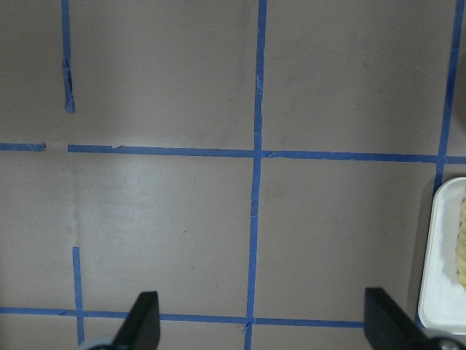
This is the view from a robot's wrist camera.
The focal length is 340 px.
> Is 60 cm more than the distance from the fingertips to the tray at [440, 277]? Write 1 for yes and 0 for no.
1
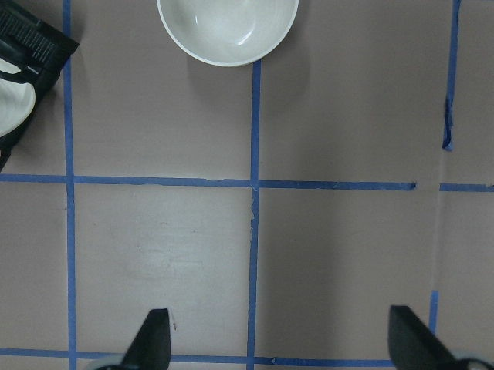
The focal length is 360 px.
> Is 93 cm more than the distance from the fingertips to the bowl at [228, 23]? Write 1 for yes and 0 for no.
1
